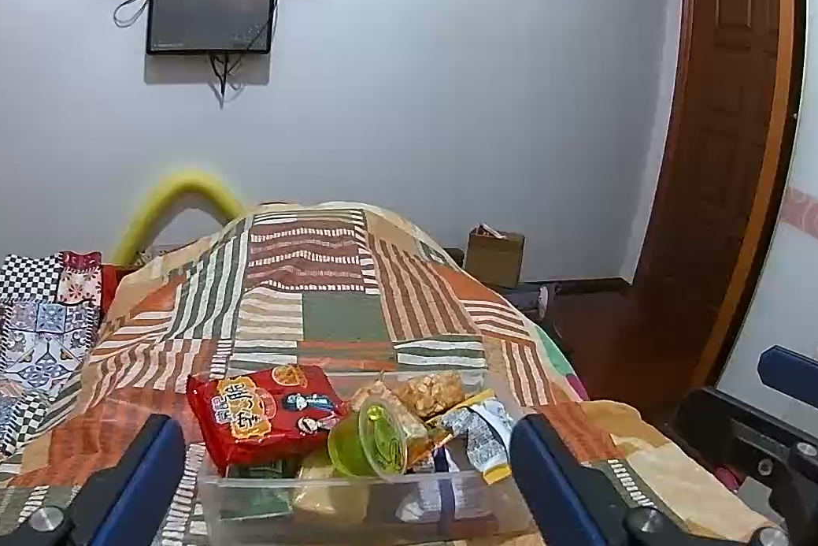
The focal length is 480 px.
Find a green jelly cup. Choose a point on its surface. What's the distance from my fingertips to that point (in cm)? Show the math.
Where the fingertips would meet: pixel (348, 417), depth ≈ 13.1 cm
Green jelly cup: pixel (368, 446), depth ≈ 30.6 cm
Ahead = object depth - fingertip depth = 30.6 - 13.1 = 17.5 cm
Right of the fingertips ≈ 1.2 cm
Down from the fingertips ≈ 6.6 cm
Distance = √(ahead² + right² + down²) = √(17.5² + 1.2² + 6.6²) = 18.7 cm
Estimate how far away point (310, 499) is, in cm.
30.2
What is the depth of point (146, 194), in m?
1.525
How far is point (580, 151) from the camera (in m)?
1.904
